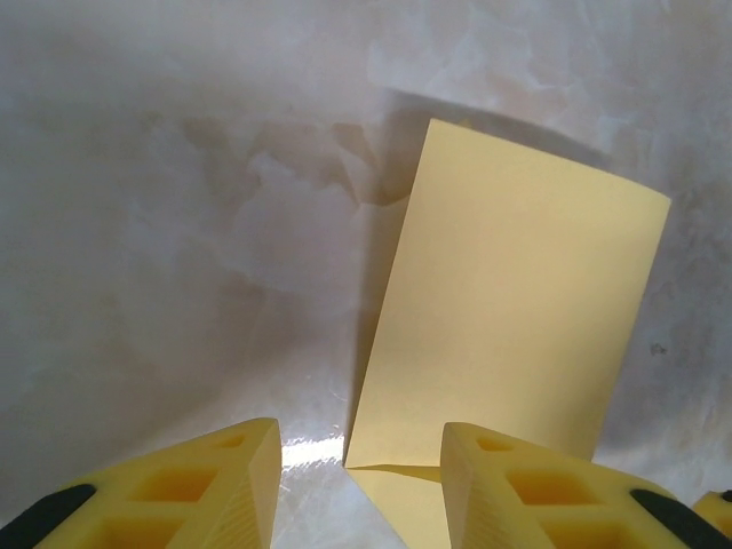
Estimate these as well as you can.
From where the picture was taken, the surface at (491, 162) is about 0.138 m away.
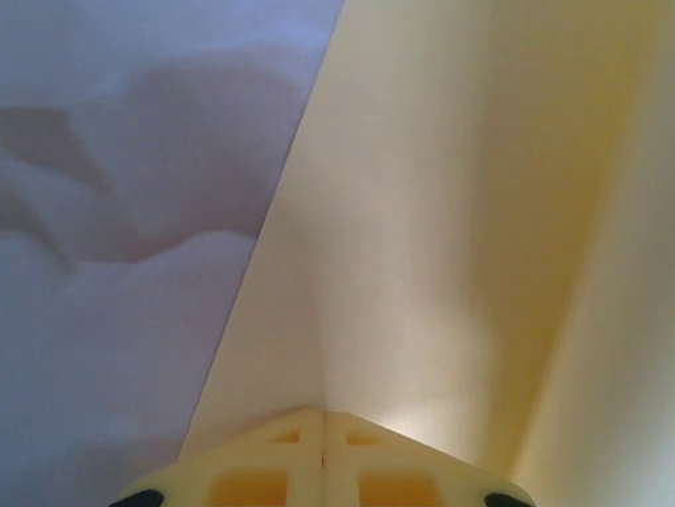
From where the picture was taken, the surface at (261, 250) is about 0.077 m away.
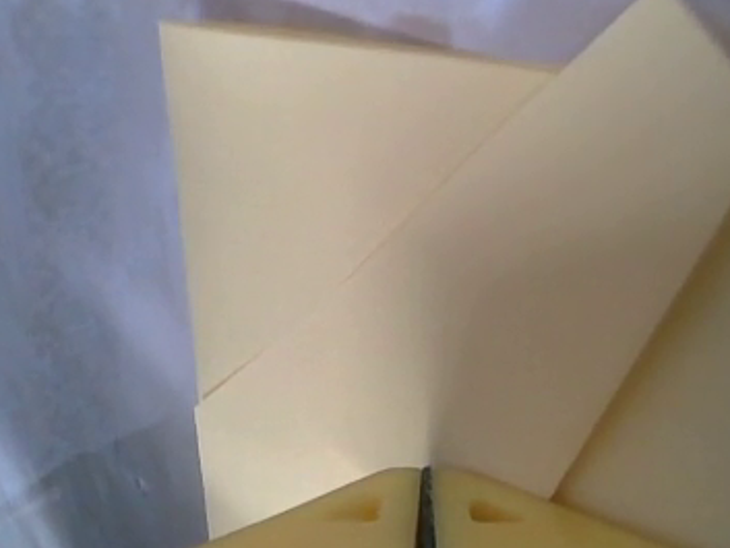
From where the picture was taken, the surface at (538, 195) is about 0.077 m away.
